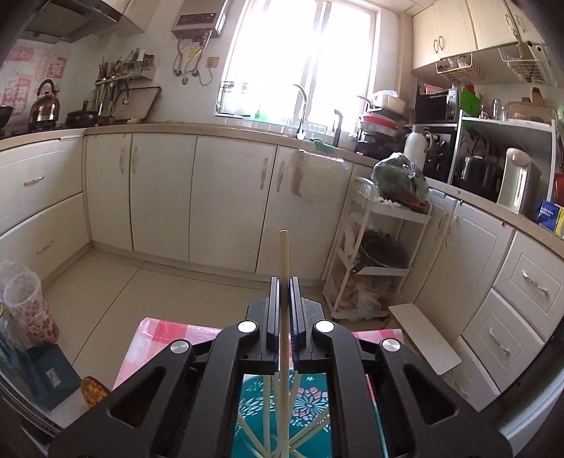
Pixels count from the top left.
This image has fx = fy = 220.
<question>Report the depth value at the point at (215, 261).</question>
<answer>44.5 inches</answer>
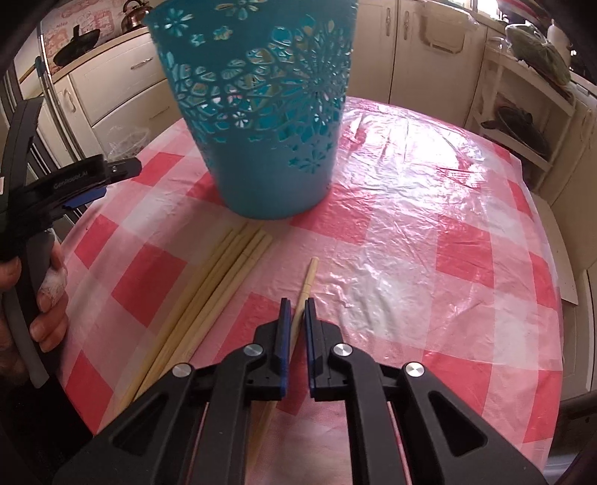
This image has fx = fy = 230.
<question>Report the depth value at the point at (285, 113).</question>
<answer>4.0 inches</answer>
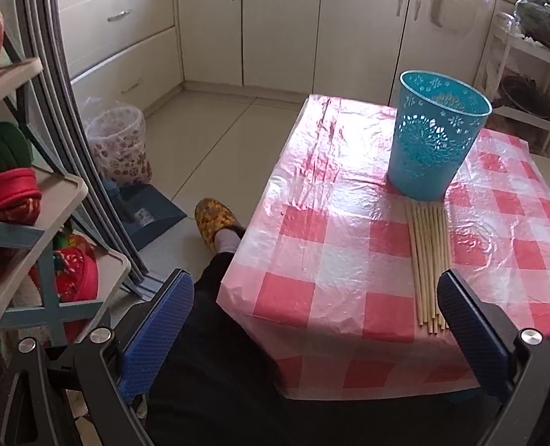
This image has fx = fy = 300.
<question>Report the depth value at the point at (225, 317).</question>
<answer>12.7 inches</answer>
